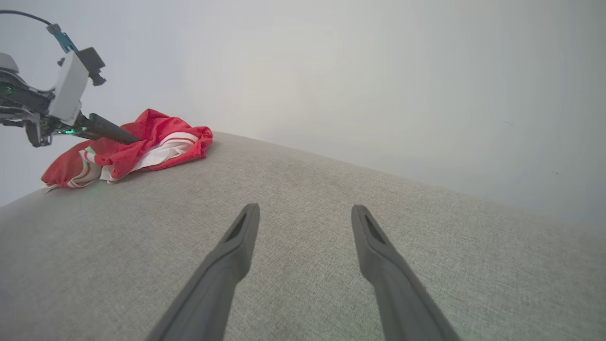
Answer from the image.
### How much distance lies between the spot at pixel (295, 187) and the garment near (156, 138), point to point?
24.1 cm

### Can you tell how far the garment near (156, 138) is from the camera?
35.5 cm

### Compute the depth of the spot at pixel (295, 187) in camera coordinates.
26.6 cm

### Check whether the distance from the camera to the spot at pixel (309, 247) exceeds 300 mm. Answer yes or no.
no

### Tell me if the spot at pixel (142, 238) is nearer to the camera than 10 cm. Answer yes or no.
no

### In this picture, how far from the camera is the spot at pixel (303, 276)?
17.1 cm

